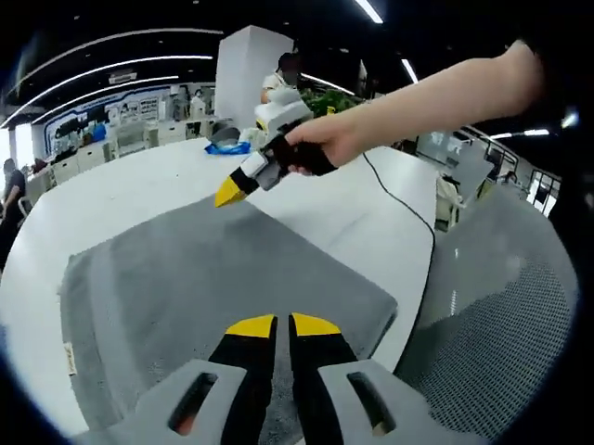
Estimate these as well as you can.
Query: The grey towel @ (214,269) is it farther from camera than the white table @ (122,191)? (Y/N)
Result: N
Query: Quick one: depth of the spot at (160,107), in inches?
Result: 102.6 inches
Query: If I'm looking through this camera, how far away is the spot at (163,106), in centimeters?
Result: 250.0 centimeters
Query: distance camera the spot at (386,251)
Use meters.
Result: 0.281 meters
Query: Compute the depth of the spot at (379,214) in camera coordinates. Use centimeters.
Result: 38.2 centimeters
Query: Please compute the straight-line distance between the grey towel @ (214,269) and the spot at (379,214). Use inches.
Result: 13.0 inches
